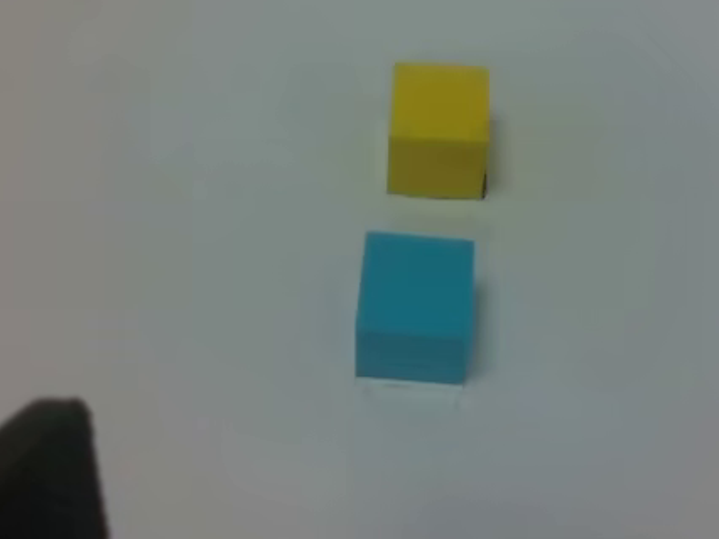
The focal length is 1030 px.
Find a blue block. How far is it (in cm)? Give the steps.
Location: (417, 306)
Opposite edges: (410, 380), (422, 237)
Size in the image = √((422 - 410)² + (380 - 237)²) = 144 px
Physical size ≈ 5.4 cm
Depth = focal length × physical size / size in the image = 1030 × 5.4 / 144 = 38.6 cm
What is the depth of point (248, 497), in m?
0.357
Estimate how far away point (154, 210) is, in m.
0.428
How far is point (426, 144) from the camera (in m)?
0.415
